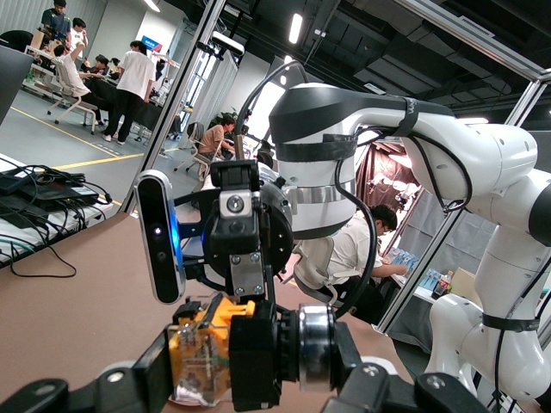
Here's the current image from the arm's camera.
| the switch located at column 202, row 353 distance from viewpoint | 13 cm. |
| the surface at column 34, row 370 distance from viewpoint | 57 cm. |
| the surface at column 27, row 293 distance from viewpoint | 71 cm. |
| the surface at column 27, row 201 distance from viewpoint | 98 cm. |
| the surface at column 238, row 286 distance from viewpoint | 22 cm. |
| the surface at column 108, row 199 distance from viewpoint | 132 cm. |
